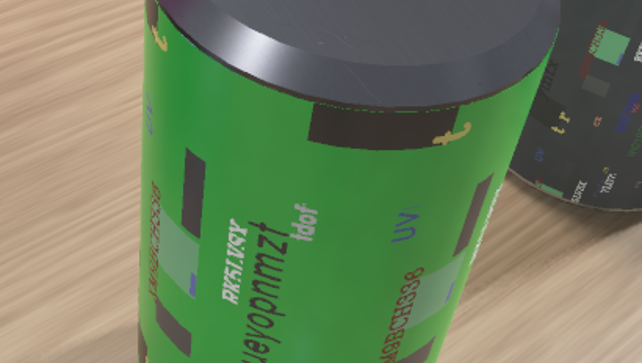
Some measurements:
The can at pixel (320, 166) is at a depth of 6.2 inches.
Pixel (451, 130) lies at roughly 6.2 inches from the camera.
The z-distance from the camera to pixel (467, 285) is 11.3 inches.
